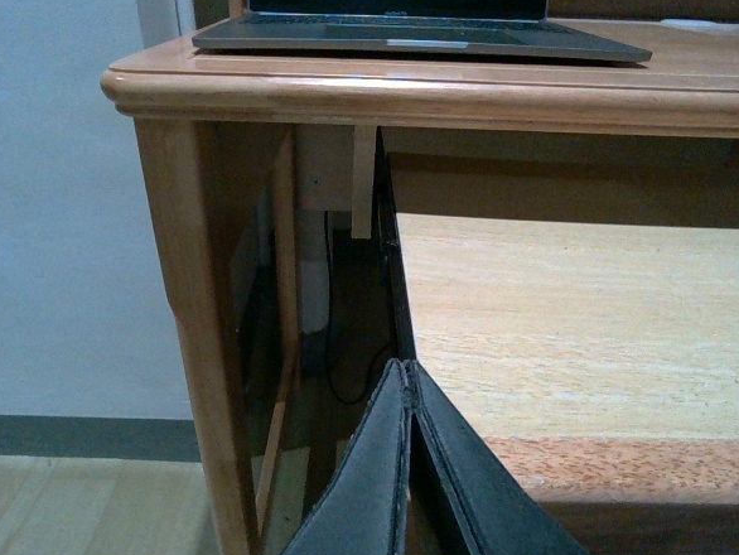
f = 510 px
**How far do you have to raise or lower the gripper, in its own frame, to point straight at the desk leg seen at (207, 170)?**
down: 0.03 m

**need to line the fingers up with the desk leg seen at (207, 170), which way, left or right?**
left

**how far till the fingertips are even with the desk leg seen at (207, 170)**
0.23 m

